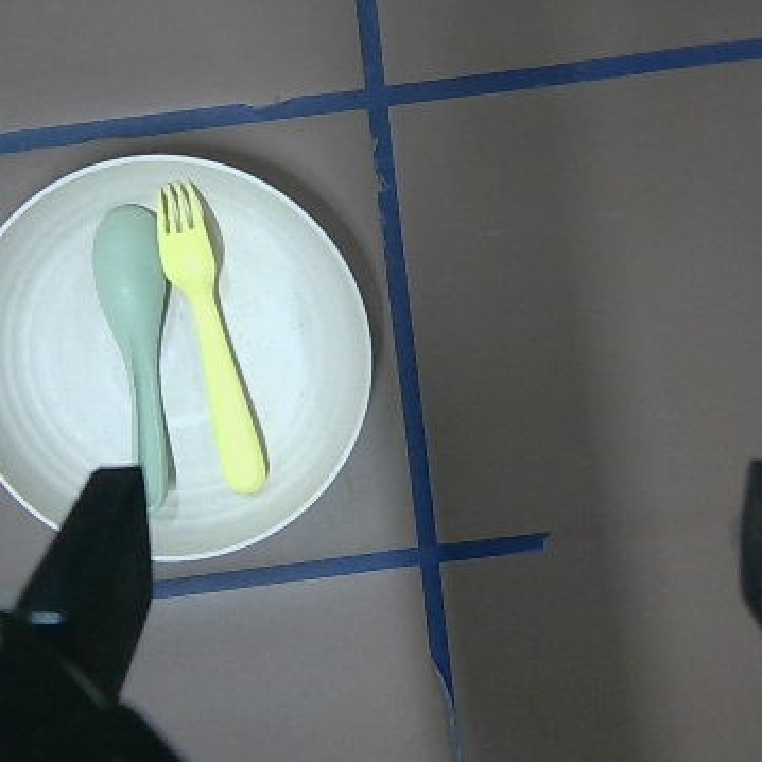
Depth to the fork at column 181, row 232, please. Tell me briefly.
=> Roughly 47.1 centimeters from the viewpoint.
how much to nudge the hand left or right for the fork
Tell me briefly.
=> Just about 10.9 centimeters left.
